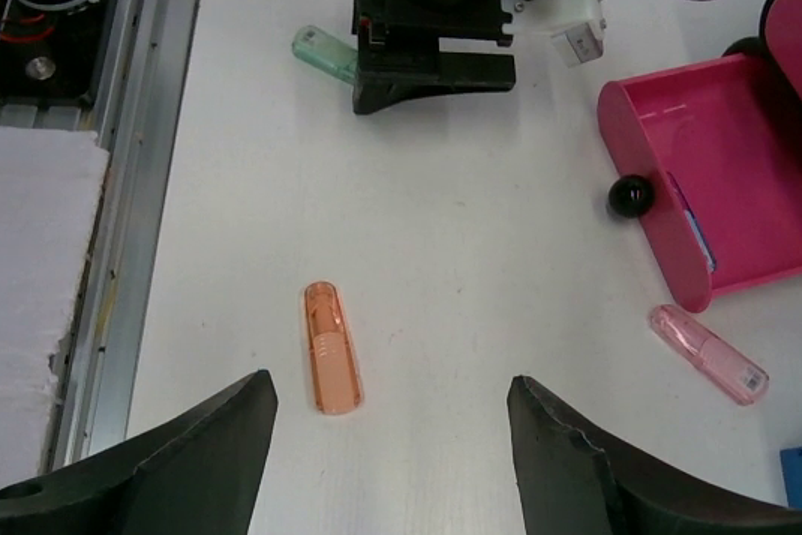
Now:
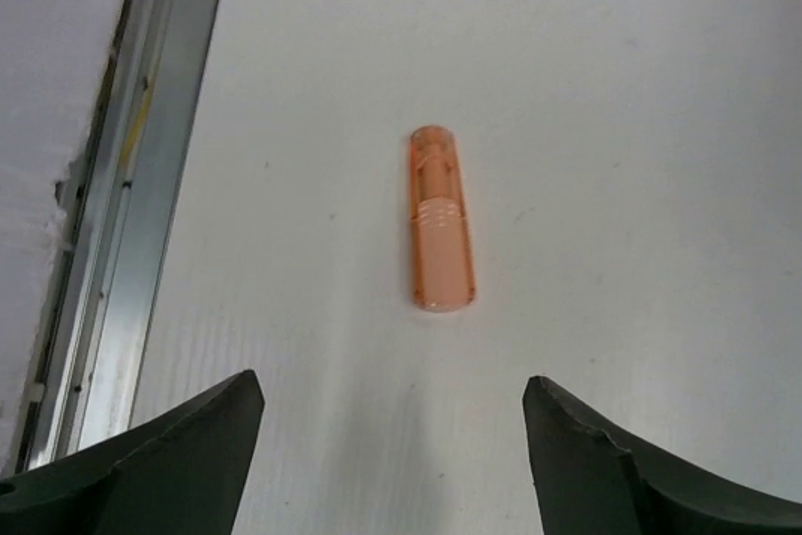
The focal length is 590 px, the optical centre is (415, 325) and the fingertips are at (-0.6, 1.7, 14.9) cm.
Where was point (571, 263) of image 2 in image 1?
[433, 366]
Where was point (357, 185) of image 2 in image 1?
[270, 329]
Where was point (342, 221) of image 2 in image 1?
[261, 357]
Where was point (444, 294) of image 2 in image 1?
[339, 402]
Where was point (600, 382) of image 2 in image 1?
[464, 453]
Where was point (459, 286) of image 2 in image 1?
[349, 395]
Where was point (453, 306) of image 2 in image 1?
[347, 409]
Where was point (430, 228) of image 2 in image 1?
[324, 355]
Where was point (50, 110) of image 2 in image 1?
[43, 305]
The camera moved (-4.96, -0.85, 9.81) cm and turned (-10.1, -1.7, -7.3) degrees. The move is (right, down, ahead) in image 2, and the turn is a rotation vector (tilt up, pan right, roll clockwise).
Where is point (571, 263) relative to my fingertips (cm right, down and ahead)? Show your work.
In image 1: (433, 366)
Lens distortion: small
With the camera's turn undone = (433, 366) rotated by (10.1, 1.7, 7.3) degrees = (452, 265)
Parallax in x = 452 - 571 = -119 px
Pixels from centre = 452 - 415 = 37 px
Depth = (focal length * move right - pixels from centre * move ahead) / parallax = (590 * (-4.96) - 37 * 9.81) / (-119) = (-2926.4 - 362.97) / (-119) = -3289.37 / (-119) = 27.6 cm
Right of the camera = (x - centre x) * depth / focal length = (571 - 415) * 27.6 / 590 = 7.3 cm
Down from the camera = (y - centre y) * depth / focal length = (263 - 325) * 27.6 / 590 = -2.9 cm
From the fingertips = (right, down, depth) - fingertips = (7.3, -2.9, 27.6) - (-0.6, 1.7, 14.9) = (7.9, -4.6, 12.7) cm
If I closed now, would that point be between the fingertips? no
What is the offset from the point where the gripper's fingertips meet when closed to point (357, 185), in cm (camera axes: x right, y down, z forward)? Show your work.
In image 1: (270, 329)
Lens distortion: small
With the camera's turn undone = (270, 329) rotated by (10.1, 1.7, 7.3) degrees = (293, 207)
Parallax in x = 293 - 357 = -64 px
Pixels from centre = 293 - 415 = -122 px
Depth = (focal length * move right - pixels from centre * move ahead) / parallax = (590 * (-4.96) - (-122) * 9.81) / (-64) = (-2926.4 - (-1196.82)) / (-64) = -1729.58 / (-64) = 27.0 cm
Right of the camera = (x - centre x) * depth / focal length = (357 - 415) * 27.0 / 590 = -2.7 cm
Down from the camera = (y - centre y) * depth / focal length = (185 - 325) * 27.0 / 590 = -6.4 cm
From the fingertips = (right, down, depth) - fingertips = (-2.7, -6.4, 27.0) - (-0.6, 1.7, 14.9) = (-2.1, -8.1, 12.1) cm
If I closed now, would that point be between the fingertips? no
